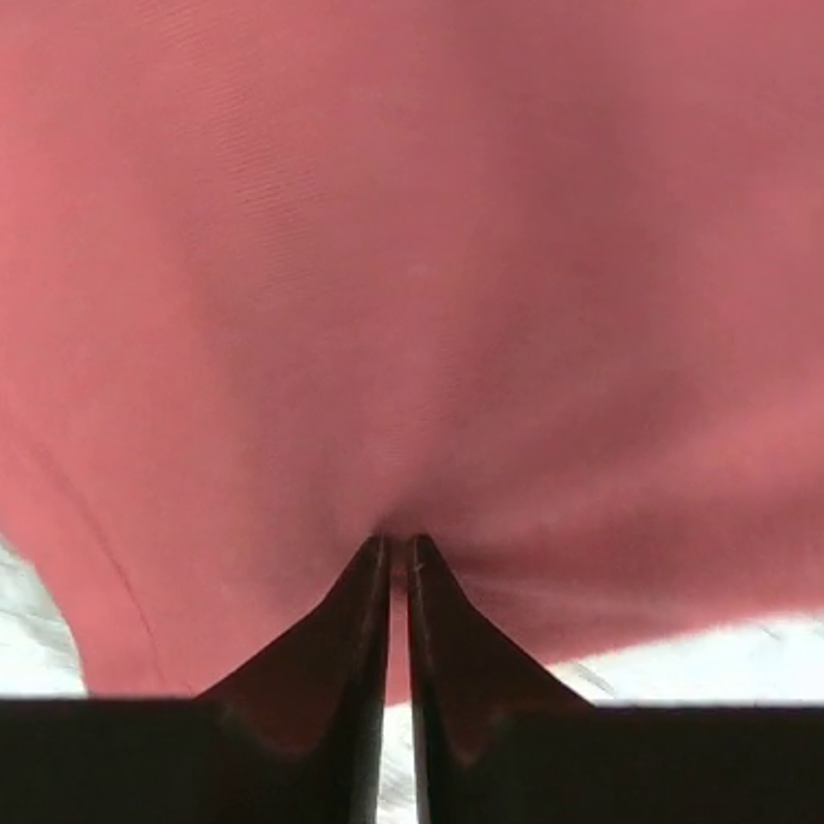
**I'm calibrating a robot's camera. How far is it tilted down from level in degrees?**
52 degrees

